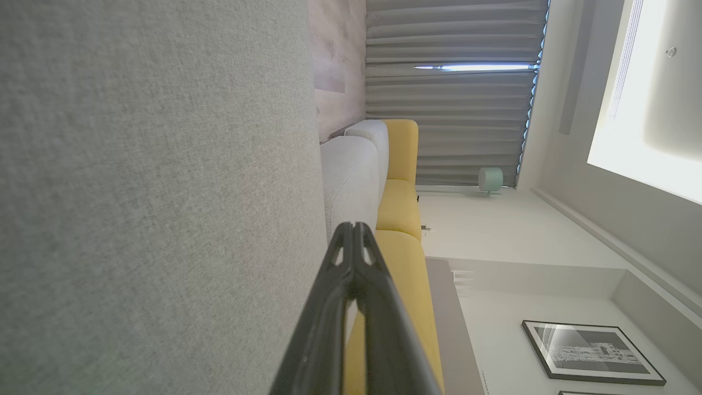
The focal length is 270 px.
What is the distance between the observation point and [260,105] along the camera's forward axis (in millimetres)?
204

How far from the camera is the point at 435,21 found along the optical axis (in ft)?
10.047

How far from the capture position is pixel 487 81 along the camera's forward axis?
10.466ft

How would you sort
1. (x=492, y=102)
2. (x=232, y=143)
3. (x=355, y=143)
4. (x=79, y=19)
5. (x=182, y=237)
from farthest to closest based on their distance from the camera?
(x=492, y=102) → (x=355, y=143) → (x=232, y=143) → (x=182, y=237) → (x=79, y=19)

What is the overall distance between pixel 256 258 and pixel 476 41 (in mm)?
3820

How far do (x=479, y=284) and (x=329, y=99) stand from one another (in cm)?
174.0

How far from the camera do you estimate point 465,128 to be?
3.413 meters

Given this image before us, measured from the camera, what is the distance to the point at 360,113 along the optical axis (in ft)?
10.106

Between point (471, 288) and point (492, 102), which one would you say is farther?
point (492, 102)

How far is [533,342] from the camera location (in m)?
1.574

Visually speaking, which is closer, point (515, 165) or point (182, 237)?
point (182, 237)

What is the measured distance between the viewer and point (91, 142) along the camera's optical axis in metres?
0.094

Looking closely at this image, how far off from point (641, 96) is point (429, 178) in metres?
2.187

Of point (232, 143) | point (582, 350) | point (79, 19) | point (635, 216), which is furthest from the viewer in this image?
point (635, 216)

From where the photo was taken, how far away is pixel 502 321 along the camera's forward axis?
1755 millimetres

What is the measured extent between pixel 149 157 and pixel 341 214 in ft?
1.890

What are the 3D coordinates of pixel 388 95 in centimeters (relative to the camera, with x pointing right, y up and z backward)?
(47.4, 146.5, -342.7)

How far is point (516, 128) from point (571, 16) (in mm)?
1273

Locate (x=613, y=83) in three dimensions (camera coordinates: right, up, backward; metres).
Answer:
(2.383, 1.145, -2.298)

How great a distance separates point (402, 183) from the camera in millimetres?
2707

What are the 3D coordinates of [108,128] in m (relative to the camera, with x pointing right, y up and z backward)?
(-0.094, 0.032, -0.100)

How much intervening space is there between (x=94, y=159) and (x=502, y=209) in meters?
3.280

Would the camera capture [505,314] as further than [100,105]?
Yes
